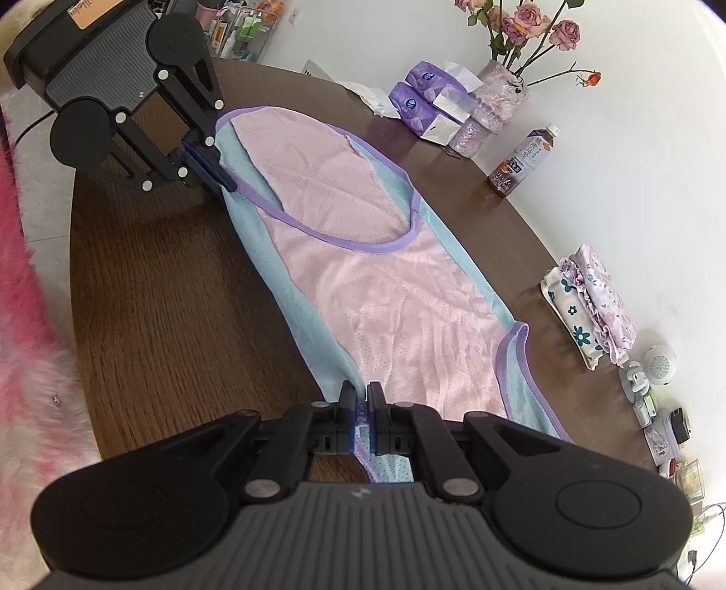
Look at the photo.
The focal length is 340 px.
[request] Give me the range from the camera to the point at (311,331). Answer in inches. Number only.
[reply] 7.9
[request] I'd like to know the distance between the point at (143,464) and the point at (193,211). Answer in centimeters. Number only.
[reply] 22.0
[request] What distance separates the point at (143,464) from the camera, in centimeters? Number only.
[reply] 5.3
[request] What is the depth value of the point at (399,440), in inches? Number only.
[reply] 4.0
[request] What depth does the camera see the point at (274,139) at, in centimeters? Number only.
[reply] 33.3
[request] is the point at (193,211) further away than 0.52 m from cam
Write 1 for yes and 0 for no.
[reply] 0
